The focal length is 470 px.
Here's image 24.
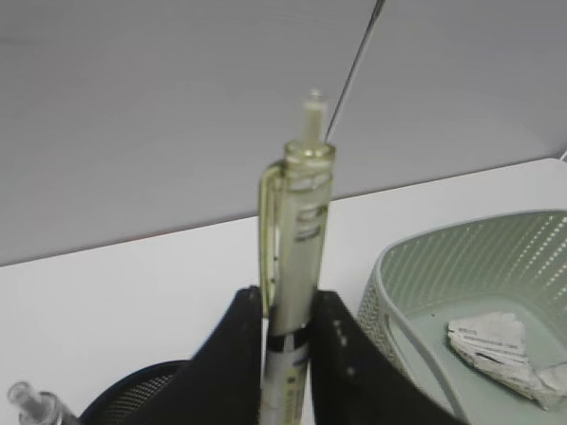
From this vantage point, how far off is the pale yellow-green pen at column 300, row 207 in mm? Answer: 98mm
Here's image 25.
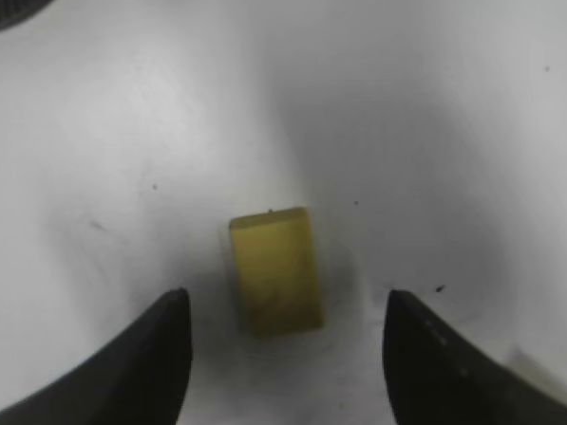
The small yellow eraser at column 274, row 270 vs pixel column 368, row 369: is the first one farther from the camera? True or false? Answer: false
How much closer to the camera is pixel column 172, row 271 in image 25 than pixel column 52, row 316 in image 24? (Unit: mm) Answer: 136mm
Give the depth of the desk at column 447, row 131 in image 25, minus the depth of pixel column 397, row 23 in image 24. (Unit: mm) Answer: -183mm
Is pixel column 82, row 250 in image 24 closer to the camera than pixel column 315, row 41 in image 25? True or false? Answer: false
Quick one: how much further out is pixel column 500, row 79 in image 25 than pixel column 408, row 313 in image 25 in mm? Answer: 33mm
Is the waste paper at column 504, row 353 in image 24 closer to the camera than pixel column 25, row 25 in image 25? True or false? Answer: false
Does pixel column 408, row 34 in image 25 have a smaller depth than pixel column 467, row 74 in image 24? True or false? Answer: true
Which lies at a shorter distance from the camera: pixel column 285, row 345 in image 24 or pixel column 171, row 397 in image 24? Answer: pixel column 171, row 397 in image 24
